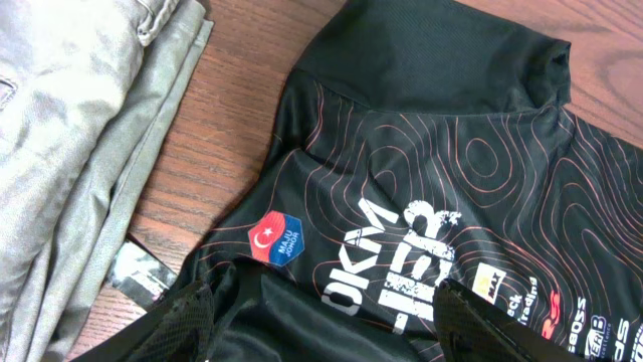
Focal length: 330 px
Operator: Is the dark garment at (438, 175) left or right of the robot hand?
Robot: right
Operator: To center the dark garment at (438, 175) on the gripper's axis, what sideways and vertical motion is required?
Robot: 95mm to the right and 43mm down
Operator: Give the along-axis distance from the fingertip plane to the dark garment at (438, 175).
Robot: approx. 176mm
